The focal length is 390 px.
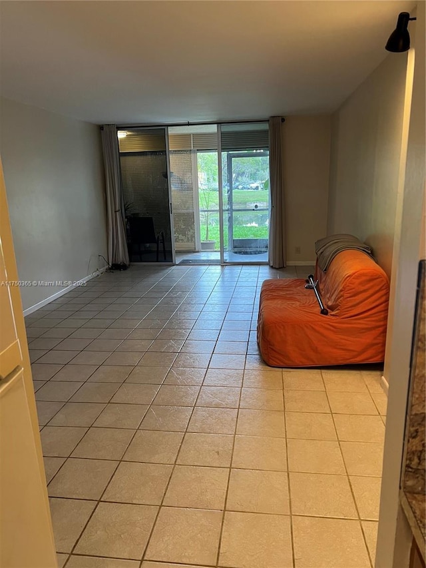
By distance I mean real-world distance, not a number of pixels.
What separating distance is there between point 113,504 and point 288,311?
1822mm

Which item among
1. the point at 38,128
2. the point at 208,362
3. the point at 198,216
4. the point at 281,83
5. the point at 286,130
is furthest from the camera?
the point at 198,216

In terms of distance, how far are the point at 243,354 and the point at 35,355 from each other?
175 centimetres

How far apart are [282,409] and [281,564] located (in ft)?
3.34

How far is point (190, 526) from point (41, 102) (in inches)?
177

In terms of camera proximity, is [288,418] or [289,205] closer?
[288,418]

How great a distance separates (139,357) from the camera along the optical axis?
126 inches

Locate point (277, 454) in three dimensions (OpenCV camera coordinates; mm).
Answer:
(332, 881, 2016)

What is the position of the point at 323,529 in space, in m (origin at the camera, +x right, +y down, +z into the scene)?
(0.44, 0.99, 1.57)

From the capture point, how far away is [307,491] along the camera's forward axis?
176cm

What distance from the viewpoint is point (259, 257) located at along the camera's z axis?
6.65 metres

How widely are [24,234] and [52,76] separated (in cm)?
171

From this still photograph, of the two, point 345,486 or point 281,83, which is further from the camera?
point 281,83

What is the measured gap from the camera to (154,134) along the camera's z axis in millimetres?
6406

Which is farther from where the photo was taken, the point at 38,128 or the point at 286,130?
the point at 286,130

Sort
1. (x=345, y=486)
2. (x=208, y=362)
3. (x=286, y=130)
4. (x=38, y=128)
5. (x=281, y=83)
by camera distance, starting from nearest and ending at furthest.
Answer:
(x=345, y=486) < (x=208, y=362) < (x=281, y=83) < (x=38, y=128) < (x=286, y=130)

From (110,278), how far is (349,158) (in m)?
3.72

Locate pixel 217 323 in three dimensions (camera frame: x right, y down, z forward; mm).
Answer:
(50, 393, 3902)

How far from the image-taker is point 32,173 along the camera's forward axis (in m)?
4.51

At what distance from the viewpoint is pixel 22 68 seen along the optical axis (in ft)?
10.3

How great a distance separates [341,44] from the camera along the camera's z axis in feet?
9.13

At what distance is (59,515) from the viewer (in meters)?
1.69

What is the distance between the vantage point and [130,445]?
6.99 feet
